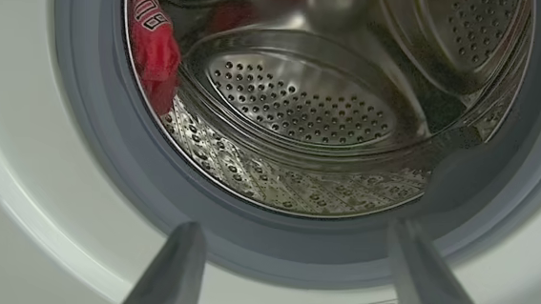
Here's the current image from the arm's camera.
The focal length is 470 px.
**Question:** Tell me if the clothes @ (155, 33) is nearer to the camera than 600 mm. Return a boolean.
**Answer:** True

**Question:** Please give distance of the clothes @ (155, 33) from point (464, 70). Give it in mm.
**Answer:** 438 mm.

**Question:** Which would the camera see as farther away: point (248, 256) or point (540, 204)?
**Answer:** Point (248, 256).

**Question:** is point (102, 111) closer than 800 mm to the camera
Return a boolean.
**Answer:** True

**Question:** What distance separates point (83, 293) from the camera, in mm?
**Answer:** 398 mm.

